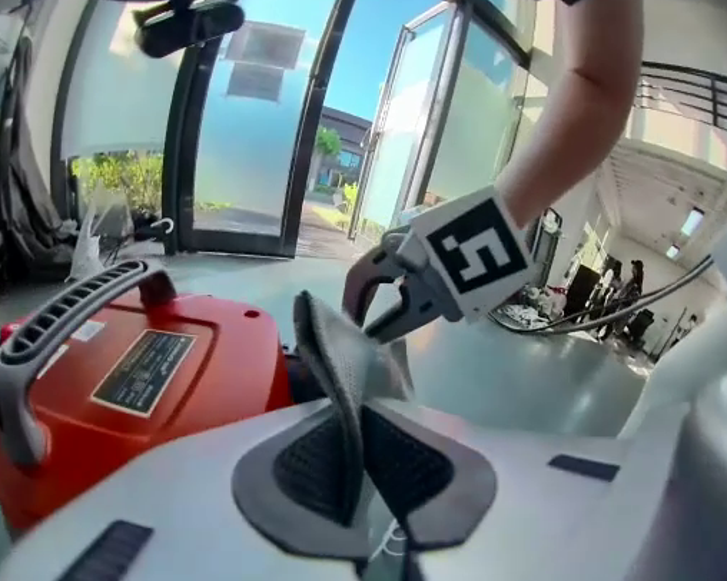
<question>Depth check: which is nearer the camera, point [248, 212] or point [412, 321]? Format: JSON</question>
<answer>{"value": "point [412, 321]"}</answer>
<question>Now find how far point [248, 212] is from point [232, 388]. Measure in cm. Format: JSON</question>
<answer>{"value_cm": 139.4}</answer>
<question>Does point [374, 212] lie beyond 92 cm of the camera? Format: JSON</question>
<answer>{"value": true}</answer>
<question>What's the straight distance from point [507, 226] over to point [470, 331]? Measure in cm. Format: JSON</question>
<answer>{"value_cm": 123.7}</answer>
